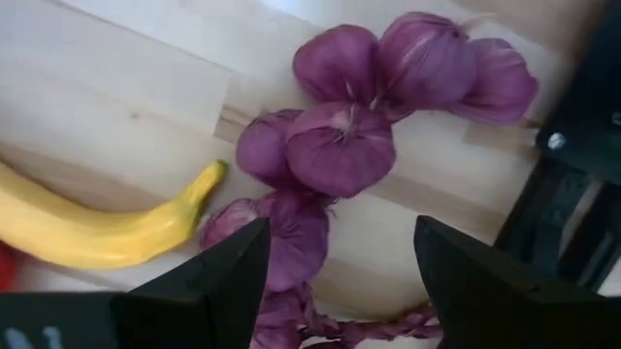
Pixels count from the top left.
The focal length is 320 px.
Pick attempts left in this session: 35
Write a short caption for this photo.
A robot gripper hovers over a string of purple bulbs beside a banana.
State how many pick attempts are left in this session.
35 pick attempts
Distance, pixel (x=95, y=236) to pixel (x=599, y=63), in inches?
12.4 inches.
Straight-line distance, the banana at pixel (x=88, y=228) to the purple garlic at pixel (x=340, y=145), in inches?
6.5 inches.
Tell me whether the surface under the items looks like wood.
Yes, it looks like pale wood.
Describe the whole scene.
A bunch of purple bulbs, strung together like a garlic or onion braid, lies on a pale wooden surface with a yellow banana to its left. Dark gripper fingers reach in from the bottom of the view, and a black object stands at the right. A bit of something red shows at the left edge.
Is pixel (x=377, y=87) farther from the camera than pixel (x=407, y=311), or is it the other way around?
Pixel (x=407, y=311).
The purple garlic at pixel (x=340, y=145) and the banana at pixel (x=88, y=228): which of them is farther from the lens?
The banana.
